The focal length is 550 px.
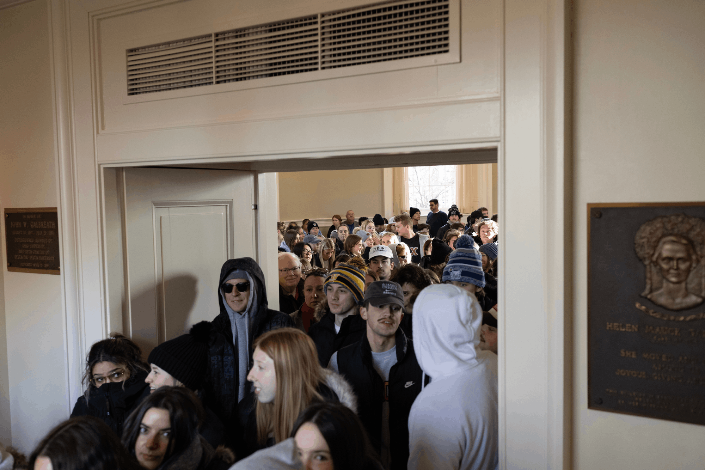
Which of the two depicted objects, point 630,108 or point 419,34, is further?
point 419,34

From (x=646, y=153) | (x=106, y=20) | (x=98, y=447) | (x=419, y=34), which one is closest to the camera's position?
(x=98, y=447)

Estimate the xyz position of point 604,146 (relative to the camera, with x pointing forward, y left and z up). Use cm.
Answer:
(194, -90, 32)

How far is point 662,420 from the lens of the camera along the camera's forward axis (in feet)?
6.17

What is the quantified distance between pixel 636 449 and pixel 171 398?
1667 millimetres

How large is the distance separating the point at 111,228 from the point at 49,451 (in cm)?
185

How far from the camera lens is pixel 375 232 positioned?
8.81 meters

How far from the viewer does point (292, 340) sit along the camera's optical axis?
2234mm

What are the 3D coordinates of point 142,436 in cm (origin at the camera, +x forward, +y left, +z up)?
(194, 75, -72)

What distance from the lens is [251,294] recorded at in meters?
2.93

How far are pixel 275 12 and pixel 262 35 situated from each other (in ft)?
0.41

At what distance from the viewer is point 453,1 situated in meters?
2.17

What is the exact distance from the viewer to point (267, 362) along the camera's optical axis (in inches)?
86.7

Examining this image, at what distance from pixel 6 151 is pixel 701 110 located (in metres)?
3.80

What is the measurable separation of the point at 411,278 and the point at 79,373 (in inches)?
85.1

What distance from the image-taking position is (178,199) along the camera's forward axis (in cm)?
355

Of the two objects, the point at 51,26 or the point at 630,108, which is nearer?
the point at 630,108

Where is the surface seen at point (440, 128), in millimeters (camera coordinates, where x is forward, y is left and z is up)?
(2188, -354, 429)

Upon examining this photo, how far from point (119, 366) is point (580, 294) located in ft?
7.66

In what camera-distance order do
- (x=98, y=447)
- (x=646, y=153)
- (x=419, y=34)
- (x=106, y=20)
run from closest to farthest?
(x=98, y=447)
(x=646, y=153)
(x=419, y=34)
(x=106, y=20)

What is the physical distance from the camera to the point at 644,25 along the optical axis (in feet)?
6.16

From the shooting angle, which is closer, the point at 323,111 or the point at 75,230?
the point at 323,111

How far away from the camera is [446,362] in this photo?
2.11m
